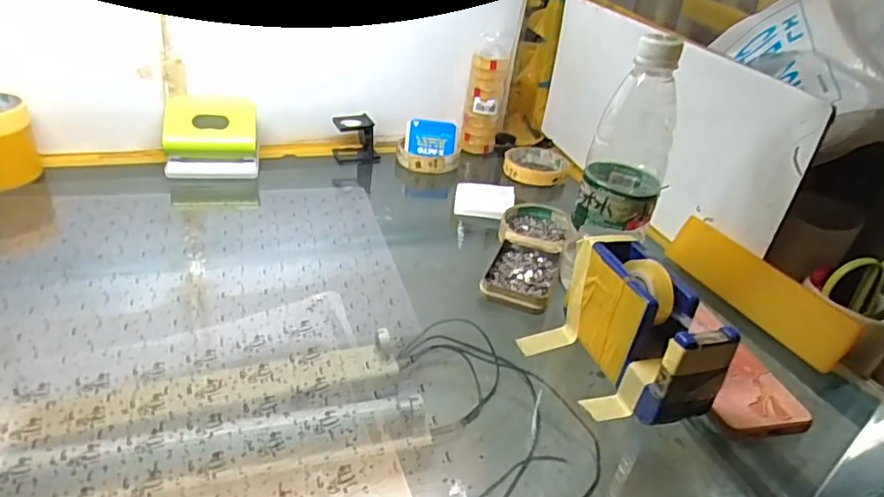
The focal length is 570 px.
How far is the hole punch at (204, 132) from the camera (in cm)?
65.5
